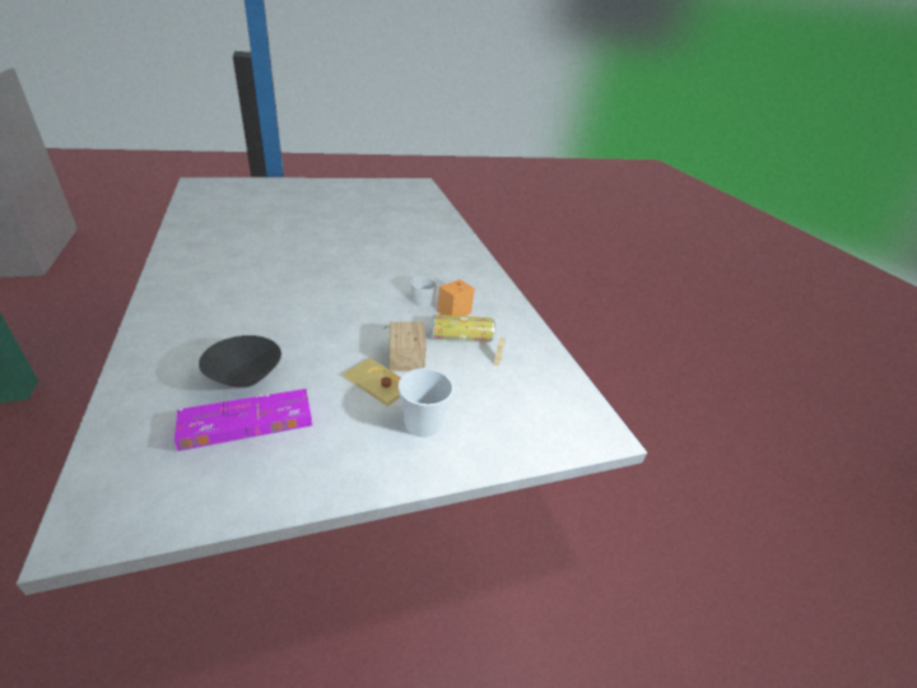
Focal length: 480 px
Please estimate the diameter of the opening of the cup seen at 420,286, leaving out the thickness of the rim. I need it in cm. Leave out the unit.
5.7
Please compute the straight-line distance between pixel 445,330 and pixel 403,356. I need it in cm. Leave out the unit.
12.5
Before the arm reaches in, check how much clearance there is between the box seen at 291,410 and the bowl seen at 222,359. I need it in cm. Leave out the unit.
2.5
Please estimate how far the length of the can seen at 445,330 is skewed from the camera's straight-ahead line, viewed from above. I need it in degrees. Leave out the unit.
82
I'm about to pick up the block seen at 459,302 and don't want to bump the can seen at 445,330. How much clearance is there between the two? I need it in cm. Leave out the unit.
3.5
